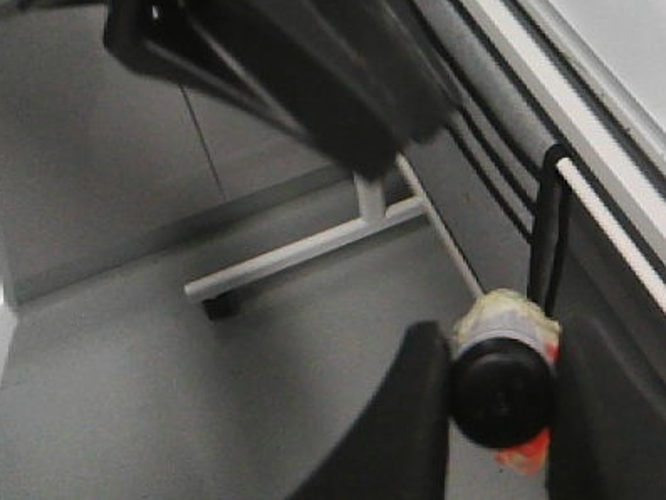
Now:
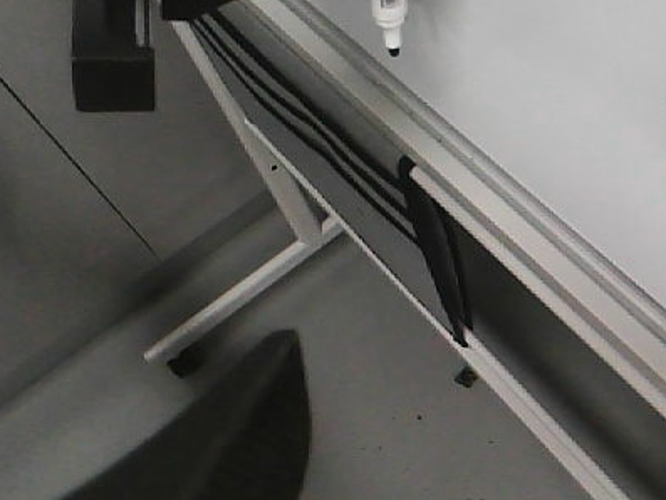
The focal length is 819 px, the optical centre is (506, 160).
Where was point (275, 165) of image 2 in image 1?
hidden
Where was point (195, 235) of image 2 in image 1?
[264, 185]
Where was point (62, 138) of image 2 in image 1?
hidden
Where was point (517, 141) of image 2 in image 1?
out of view
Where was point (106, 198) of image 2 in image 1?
[196, 125]
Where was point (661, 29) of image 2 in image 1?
out of view
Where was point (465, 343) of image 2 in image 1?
hidden
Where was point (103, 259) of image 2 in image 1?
[173, 183]
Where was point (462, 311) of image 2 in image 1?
hidden
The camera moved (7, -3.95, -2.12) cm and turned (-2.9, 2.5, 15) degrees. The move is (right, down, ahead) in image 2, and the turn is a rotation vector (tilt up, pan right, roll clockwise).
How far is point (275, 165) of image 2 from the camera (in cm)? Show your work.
In image 1: hidden, so can't triangulate
Estimated depth ~ 116.9 cm
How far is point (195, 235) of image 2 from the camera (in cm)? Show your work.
In image 1: (264, 185)
Lens distortion: small
Corrected for the turn = (264, 185) rotated by (2.9, -2.5, -15) degrees = (235, 211)
Shift in x = 235 - 195 = 40 px
Pixels from centre = 235 - 506 = -271 px
Depth = (focal length * move right - pixels from centre * move ahead) / shift = (819 * 7 - (-271) * (-2.12)) / 40 = (5733 - 574.52) / 40 = 5158.48 / 40 = 129.0 cm
